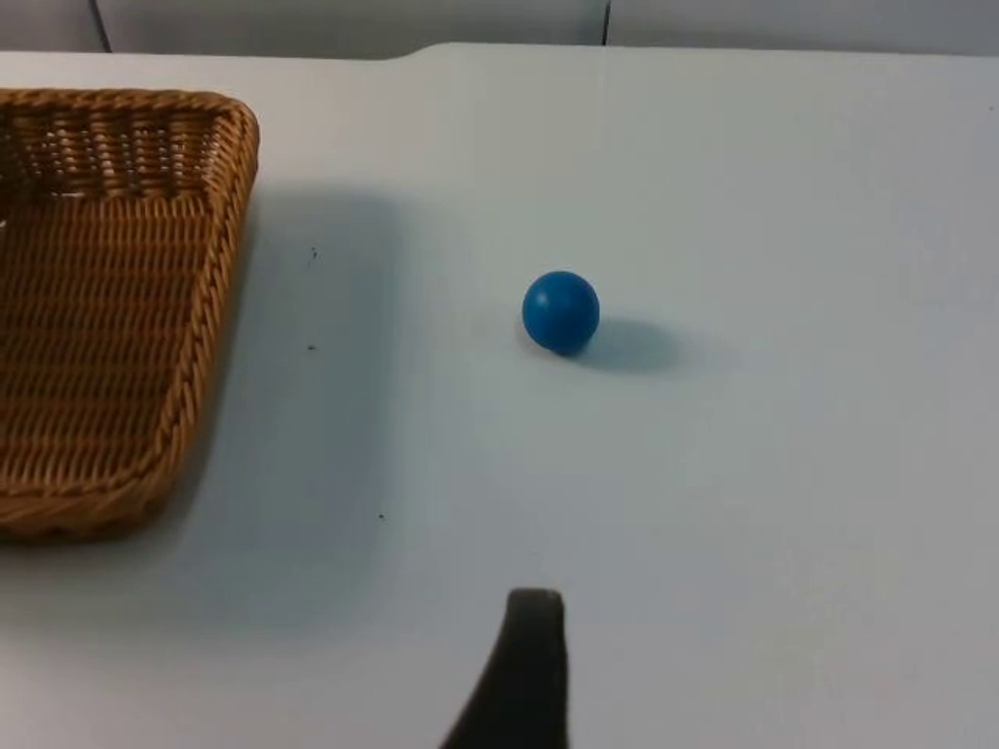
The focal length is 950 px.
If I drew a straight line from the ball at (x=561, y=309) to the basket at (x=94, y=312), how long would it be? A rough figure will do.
About 26 cm.
